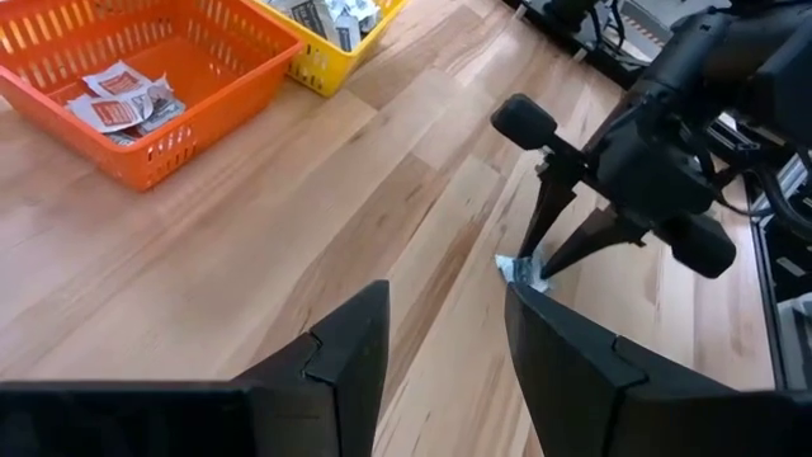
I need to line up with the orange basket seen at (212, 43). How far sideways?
Roughly 16.1 centimetres to the left.
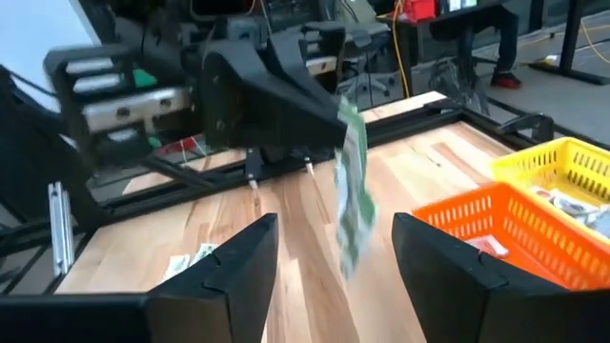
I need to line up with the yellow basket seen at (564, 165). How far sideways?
Roughly 31.1 centimetres to the right.
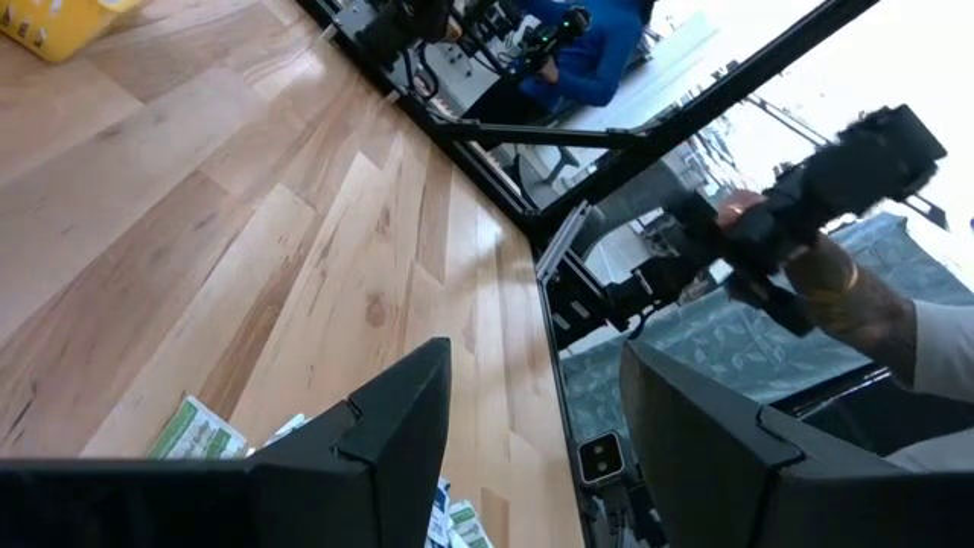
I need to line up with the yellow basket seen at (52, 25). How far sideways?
Roughly 23.9 centimetres to the left.
